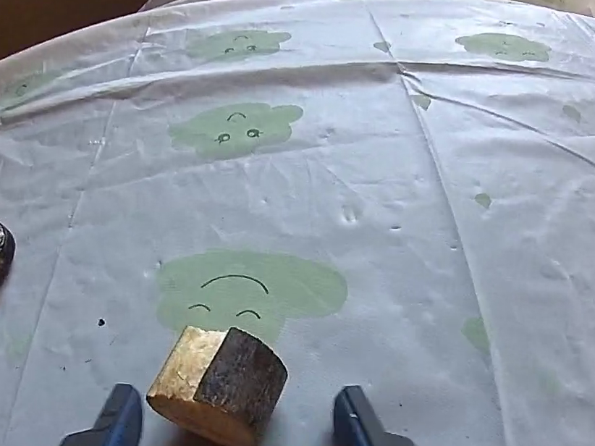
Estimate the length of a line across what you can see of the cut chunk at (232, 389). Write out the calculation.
Physical size ≈ 3.3 cm
Opposite edges: (167, 357), (273, 410)
Size in the image = √((273 - 167)² + (410 - 357)²) = 119 px
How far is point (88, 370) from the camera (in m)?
0.152
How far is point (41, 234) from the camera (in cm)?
19.9
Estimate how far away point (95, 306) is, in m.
0.169
